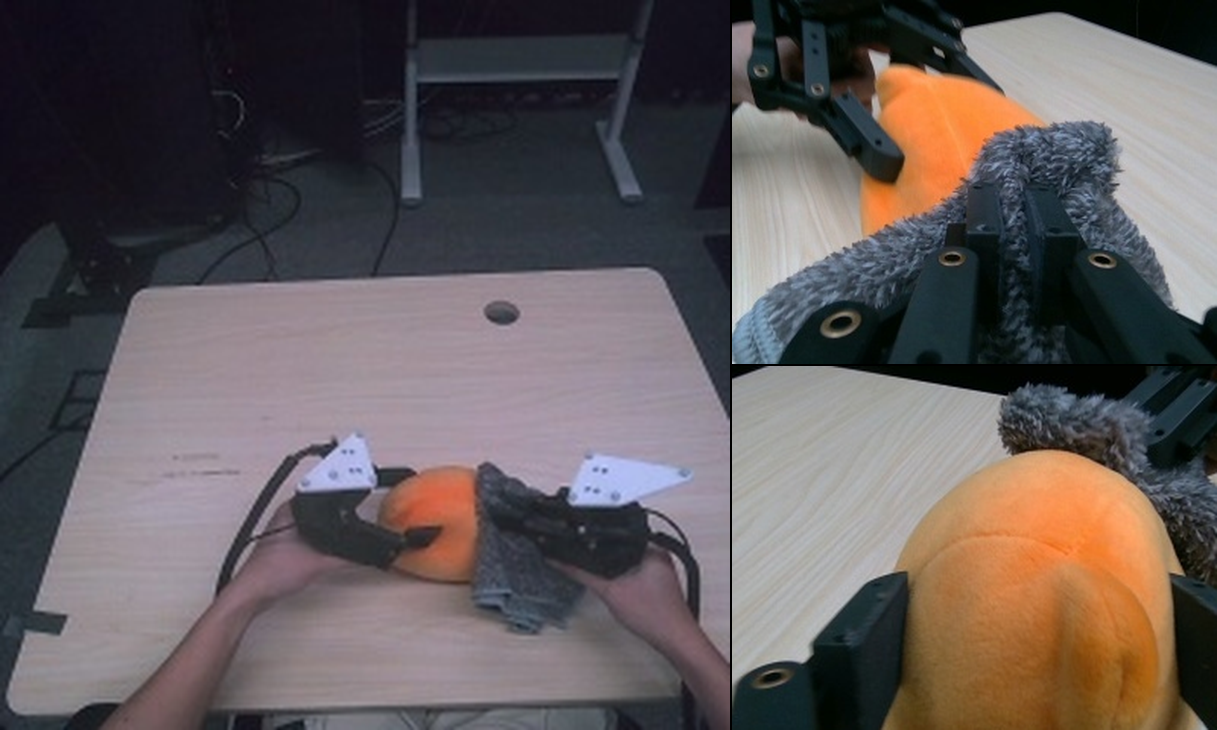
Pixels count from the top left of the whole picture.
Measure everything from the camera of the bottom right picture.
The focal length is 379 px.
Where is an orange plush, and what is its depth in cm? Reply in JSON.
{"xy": [1038, 624], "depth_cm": 7.5}
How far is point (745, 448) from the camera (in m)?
0.330
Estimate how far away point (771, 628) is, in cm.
19.8
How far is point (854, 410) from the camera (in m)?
0.399
